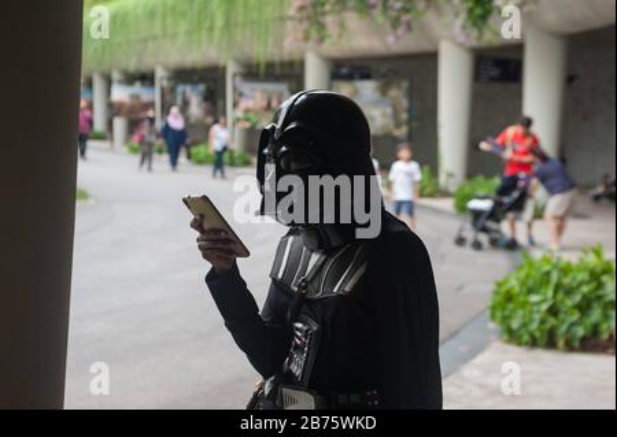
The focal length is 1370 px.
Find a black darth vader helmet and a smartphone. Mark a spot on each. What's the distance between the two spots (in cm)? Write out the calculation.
Black darth vader helmet: pixel (314, 141), depth ≈ 309.6 cm
Smartphone: pixel (214, 221), depth ≈ 300.1 cm
Difference in the image plane ≈ 28.4 cm
Depth difference = 309.6 - 300.1 = 9.5 cm
Distance = √(difference in the image plane² + depth difference²) = √(28.4² + 9.5²) = 29.9 cm
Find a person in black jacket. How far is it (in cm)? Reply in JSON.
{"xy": [331, 277], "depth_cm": 313.4}
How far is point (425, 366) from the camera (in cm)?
325.4
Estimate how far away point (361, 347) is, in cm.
312.4
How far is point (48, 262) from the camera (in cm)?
326.8
